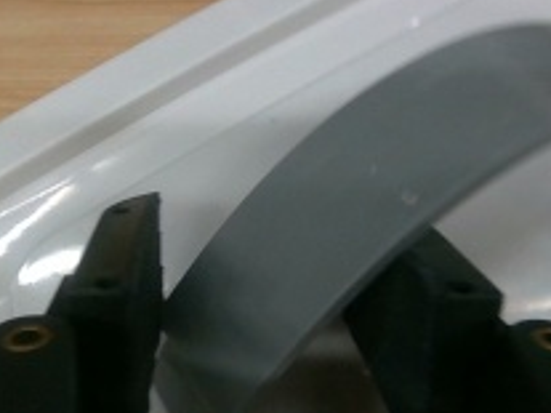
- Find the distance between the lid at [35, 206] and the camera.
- Approx. 13.1 cm.
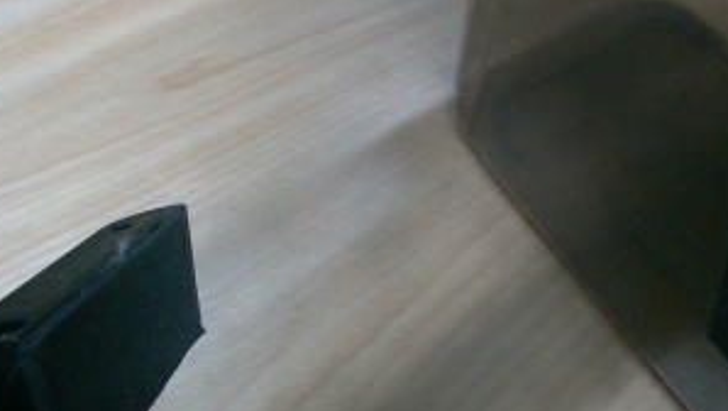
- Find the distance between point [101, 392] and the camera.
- Approx. 7.0 cm.
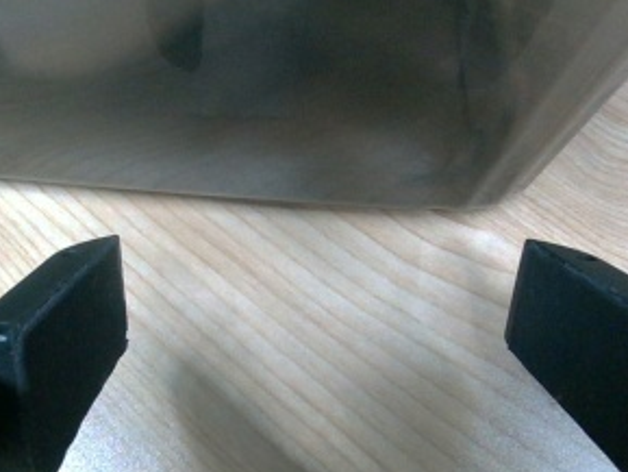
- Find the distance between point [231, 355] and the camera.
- Approx. 11.6 cm.
